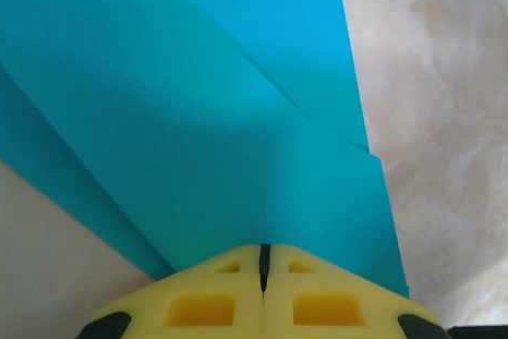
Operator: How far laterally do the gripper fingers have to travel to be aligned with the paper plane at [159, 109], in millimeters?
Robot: 19 mm to the left
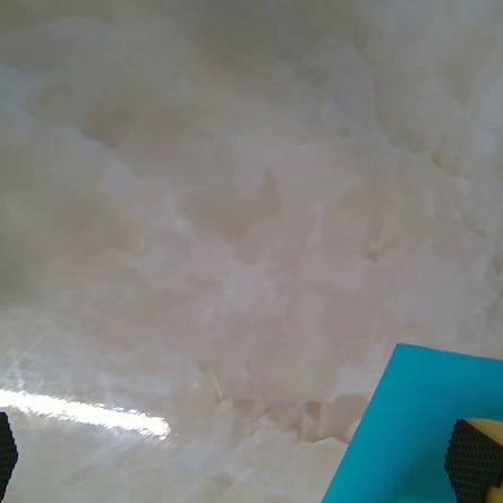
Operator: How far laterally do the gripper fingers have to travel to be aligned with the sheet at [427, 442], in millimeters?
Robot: 110 mm to the right
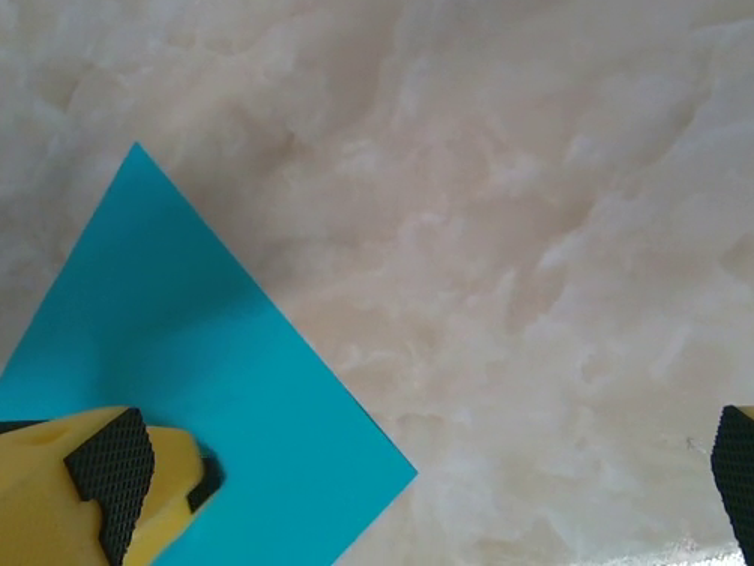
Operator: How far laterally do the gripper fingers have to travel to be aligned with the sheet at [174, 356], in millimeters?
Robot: 115 mm to the left
